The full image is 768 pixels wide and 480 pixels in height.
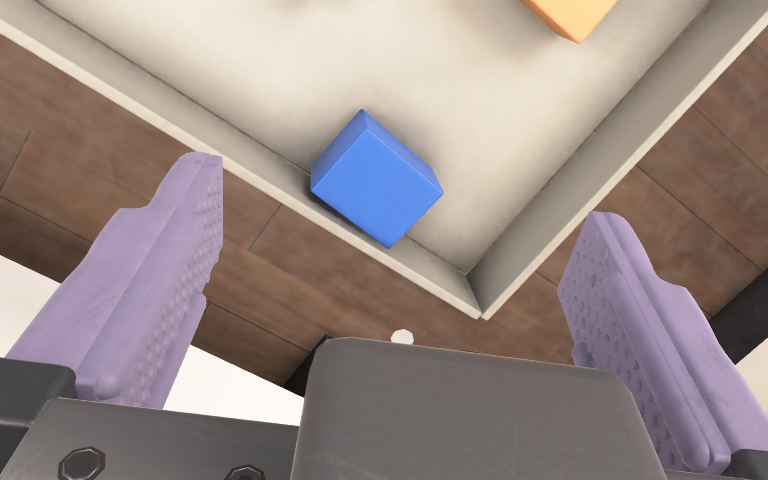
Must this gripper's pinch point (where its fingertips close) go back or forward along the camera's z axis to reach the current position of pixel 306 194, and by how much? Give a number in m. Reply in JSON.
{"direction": "forward", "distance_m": 0.258}

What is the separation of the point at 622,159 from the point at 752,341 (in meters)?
1.020

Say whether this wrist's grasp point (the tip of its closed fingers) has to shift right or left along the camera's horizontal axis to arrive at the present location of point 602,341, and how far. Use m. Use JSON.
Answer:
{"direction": "right", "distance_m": 0.045}

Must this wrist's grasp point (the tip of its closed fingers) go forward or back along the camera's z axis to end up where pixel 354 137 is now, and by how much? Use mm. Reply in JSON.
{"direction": "forward", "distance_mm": 238}

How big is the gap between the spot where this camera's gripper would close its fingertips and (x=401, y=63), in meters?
0.290

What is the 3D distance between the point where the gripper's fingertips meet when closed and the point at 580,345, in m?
0.055

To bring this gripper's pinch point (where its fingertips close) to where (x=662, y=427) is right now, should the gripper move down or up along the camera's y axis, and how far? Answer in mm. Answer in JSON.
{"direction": "down", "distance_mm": 37}

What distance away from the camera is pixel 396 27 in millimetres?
408

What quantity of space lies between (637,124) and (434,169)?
5.93 inches

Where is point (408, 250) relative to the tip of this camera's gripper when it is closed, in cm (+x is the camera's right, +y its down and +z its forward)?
(1.5, 1.2, 30.4)

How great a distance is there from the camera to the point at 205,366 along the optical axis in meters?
0.958

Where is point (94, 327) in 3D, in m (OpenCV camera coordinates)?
(-0.046, 0.014, 0.093)

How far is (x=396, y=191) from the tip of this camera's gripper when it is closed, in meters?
0.256

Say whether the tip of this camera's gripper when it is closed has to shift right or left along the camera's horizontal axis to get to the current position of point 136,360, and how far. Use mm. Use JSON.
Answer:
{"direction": "left", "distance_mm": 44}

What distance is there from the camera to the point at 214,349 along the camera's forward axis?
1206mm

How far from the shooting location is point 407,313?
1216 millimetres

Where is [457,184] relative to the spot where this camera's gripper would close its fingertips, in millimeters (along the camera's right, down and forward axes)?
(54, -41, 311)

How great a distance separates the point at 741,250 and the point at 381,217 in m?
1.108

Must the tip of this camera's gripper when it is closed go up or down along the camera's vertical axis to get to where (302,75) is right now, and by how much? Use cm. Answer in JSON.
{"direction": "up", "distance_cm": 11.4}

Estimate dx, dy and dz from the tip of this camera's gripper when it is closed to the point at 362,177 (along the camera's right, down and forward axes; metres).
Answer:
(-0.019, -0.040, 0.246)
